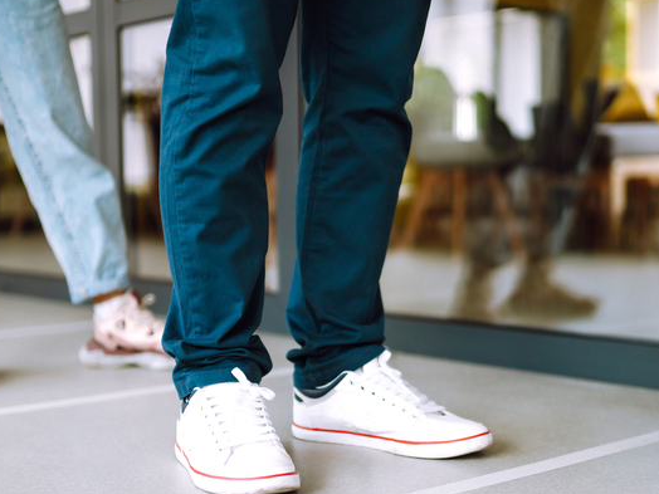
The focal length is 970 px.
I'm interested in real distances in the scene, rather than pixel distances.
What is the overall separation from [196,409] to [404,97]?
0.48m

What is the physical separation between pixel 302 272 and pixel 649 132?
274 cm

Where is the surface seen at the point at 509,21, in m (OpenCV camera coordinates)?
(0.63, -0.79, 3.44)

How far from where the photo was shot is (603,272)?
10.4 feet

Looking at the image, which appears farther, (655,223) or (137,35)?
(655,223)

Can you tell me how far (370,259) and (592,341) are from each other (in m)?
0.64

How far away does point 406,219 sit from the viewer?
11.6ft

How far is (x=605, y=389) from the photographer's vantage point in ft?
5.36

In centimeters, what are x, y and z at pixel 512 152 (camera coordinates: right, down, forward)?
(67, -34, 355)

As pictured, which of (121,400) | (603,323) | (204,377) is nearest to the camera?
(204,377)

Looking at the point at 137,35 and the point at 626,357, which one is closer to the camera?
the point at 626,357

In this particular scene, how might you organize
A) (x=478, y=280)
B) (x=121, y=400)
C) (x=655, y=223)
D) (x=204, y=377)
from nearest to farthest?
1. (x=204, y=377)
2. (x=121, y=400)
3. (x=478, y=280)
4. (x=655, y=223)

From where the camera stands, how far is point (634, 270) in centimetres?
316

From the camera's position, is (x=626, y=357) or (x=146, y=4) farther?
(x=146, y=4)

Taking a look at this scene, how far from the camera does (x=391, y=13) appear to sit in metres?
1.22

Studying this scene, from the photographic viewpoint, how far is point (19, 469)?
1.18 m

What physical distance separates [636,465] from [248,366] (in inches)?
19.1

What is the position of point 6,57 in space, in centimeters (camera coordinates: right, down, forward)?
(-59, -35, 184)

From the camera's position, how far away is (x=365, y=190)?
1.25 metres

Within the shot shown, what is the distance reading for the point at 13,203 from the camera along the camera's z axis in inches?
166

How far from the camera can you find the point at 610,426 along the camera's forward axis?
1360mm

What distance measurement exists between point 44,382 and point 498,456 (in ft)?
3.02

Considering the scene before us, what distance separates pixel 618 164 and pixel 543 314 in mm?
1267
